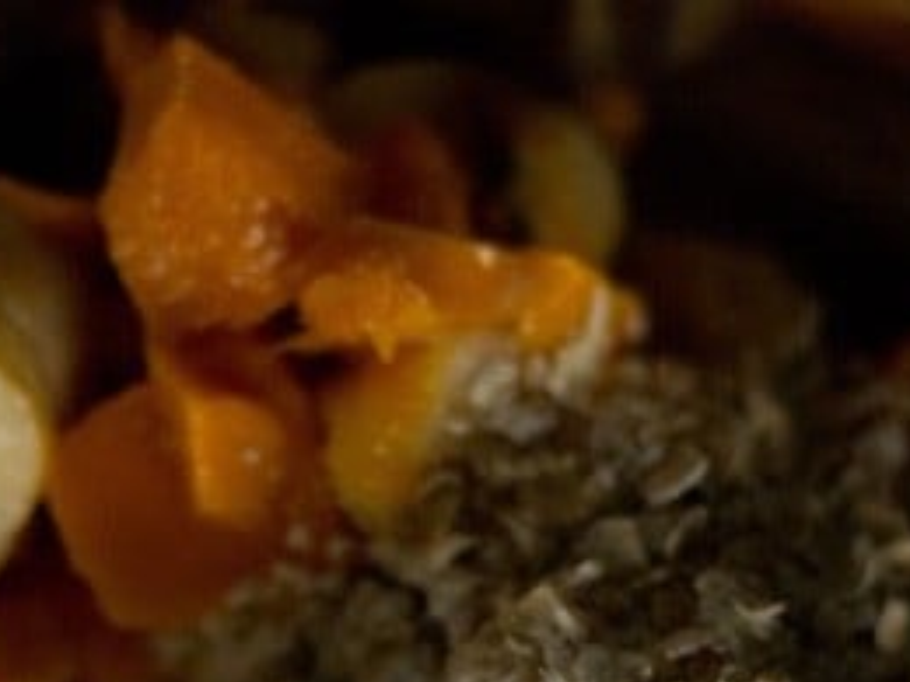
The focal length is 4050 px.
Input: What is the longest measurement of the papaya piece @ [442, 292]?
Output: I make the papaya piece @ [442, 292] about 29 mm.
